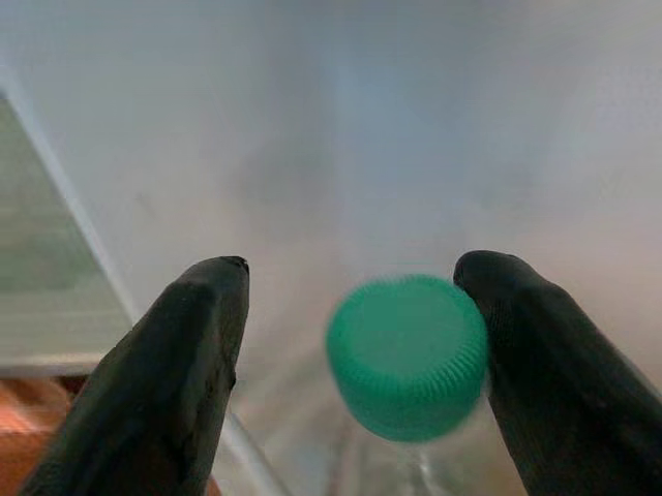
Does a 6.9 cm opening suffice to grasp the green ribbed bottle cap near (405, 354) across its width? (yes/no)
Yes.
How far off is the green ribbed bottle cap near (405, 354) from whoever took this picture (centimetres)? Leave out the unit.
7.8
